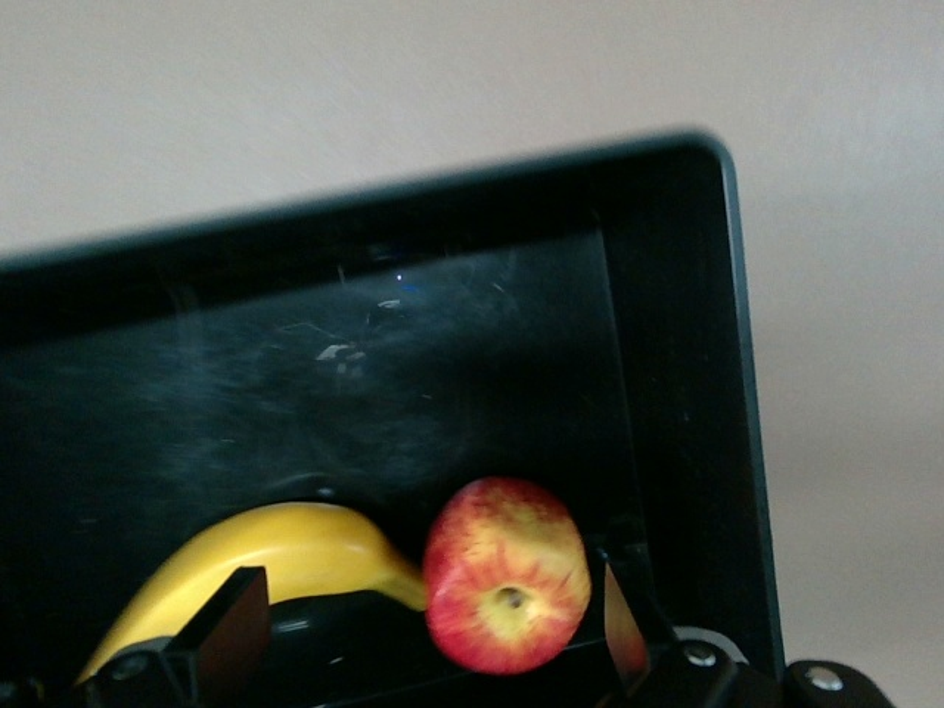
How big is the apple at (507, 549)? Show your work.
Real span ~ 7.8 cm
Edges: (507, 478), (507, 673)
Span in pixels = 673 - 478 = 195 px
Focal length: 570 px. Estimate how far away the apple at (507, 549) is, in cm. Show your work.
Distance = focal length * real span / span in pixels = 570 * 7.8 / 195 = 22.8 cm
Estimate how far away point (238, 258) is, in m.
0.23
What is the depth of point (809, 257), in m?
0.28
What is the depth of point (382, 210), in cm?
17.2
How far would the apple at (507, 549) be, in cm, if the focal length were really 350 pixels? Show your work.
Distance = focal length * real span / span in pixels = 350 * 7.8 / 195 = 14.0 cm
